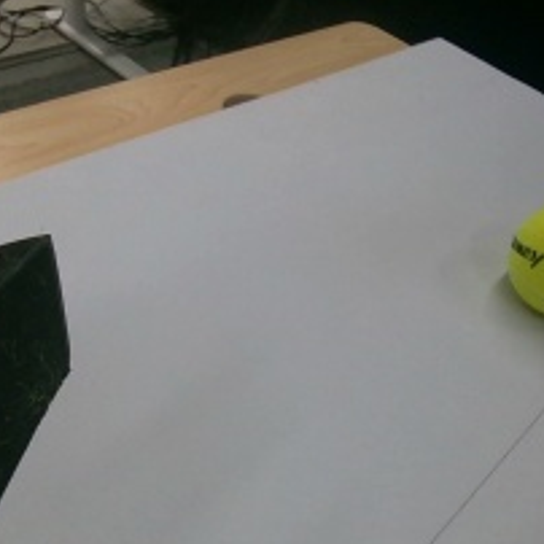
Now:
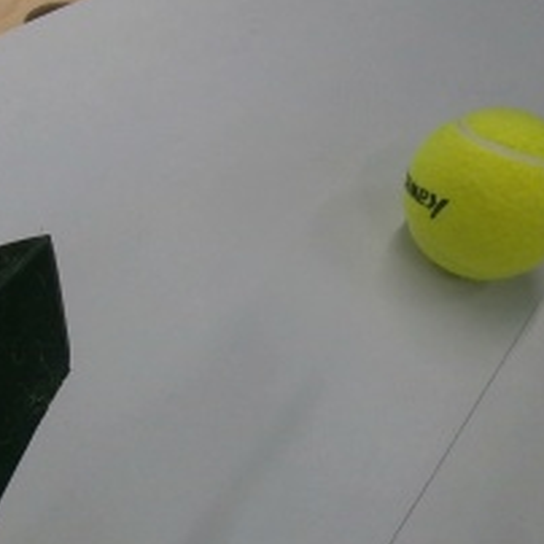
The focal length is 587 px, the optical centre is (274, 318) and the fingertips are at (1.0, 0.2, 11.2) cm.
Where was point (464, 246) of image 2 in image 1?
out of view
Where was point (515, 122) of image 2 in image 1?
out of view
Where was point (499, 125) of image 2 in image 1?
out of view
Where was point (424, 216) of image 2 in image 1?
[524, 266]
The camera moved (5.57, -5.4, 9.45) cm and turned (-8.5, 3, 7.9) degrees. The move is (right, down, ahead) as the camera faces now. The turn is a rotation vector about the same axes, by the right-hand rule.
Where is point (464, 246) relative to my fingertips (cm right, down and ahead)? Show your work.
In image 1: out of view, so can't triangulate
Depth by eye ≈ 21.7 cm
Right of the camera = (x - centre x) · depth / focal length = (464 - 274) · 21.7 / 587 = 7.0 cm
Down from the camera = (y - centre y) · depth / focal length = (246 - 318) · 21.7 / 587 = -2.7 cm
Offset = (right, down, depth) - fingertips = (7.0, -2.7, 21.7) - (1.0, 0.2, 11.2) = (6.0, -2.9, 10.5) cm
Would the fingertips close on that exact spot? no
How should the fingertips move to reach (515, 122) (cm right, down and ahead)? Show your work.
In image 1: out of view, so can't triangulate
Depth by eye ≈ 21.1 cm
Right of the camera = (x - centre x) · depth / focal length = (515 - 274) · 21.1 / 587 = 8.7 cm
Down from the camera = (y - centre y) · depth / focal length = (122 - 318) · 21.1 / 587 = -7.0 cm
Offset = (right, down, depth) - fingertips = (8.7, -7.0, 21.1) - (1.0, 0.2, 11.2) = (7.7, -7.2, 9.9) cm
Would the fingertips close on that exact spot? no
